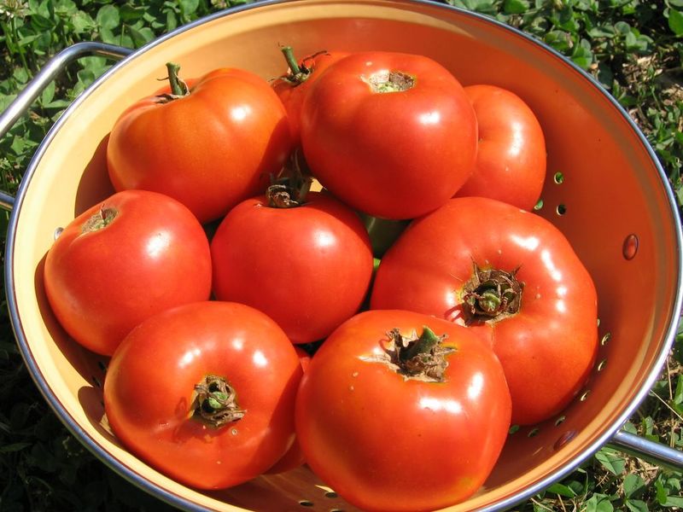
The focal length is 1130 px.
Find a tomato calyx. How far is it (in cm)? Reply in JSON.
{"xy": [417, 355], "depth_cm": 38.8}
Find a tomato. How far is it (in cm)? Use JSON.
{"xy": [502, 294], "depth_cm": 44.2}
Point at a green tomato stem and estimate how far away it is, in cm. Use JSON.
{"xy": [216, 402], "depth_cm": 39.1}
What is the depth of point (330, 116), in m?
0.440
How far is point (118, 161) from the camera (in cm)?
47.0
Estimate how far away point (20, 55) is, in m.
0.641
